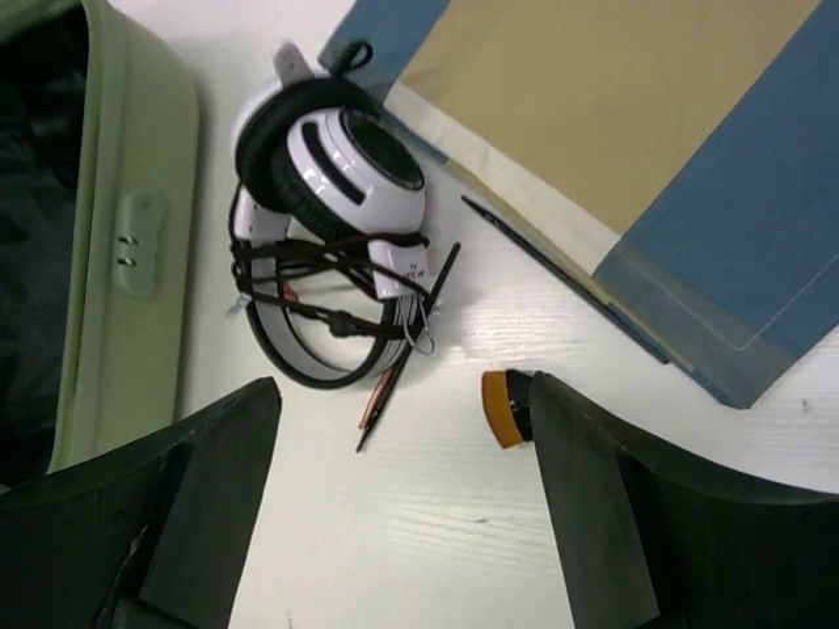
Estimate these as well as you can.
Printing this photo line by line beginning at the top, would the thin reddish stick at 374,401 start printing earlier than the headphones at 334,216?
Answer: no
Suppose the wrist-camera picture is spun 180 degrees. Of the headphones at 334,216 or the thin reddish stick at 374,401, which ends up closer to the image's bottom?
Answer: the headphones
